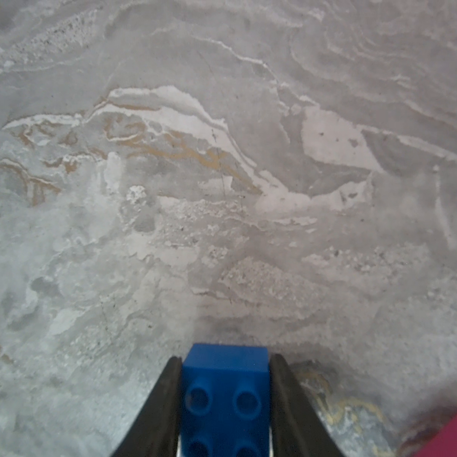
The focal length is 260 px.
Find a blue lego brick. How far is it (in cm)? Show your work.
Location: (225, 373)
Edge pixels: (181, 400), (269, 401)
Apparent size = sqrt((269 - 181)^2 + (401 - 400)^2) = 88 px
Physical size: about 2.7 cm
Distance from the camera = focal length * physical size / apparent size = 260 * 2.7 / 88 = 8.0 cm
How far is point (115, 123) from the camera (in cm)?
12.2
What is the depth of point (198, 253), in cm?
11.4
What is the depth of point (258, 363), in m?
0.09
